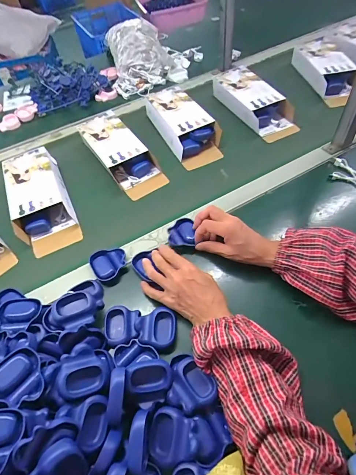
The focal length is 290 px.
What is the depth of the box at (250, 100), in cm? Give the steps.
Endpoints: (222, 73), (292, 134)
Real size ~ 23.1 cm
Apparent size = sqrt((292 - 222)**2 + (134 - 73)**2) = 93 px
Distance = focal length * real size / apparent size = 290 * 23.1 / 93 = 72.0 cm
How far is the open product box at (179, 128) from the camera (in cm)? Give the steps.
Endpoints: (160, 90), (212, 162)
Real size ~ 21.6 cm
Apparent size = sqrt((212 - 160)**2 + (162 - 90)**2) = 89 px
Distance = focal length * real size / apparent size = 290 * 21.6 / 89 = 70.4 cm
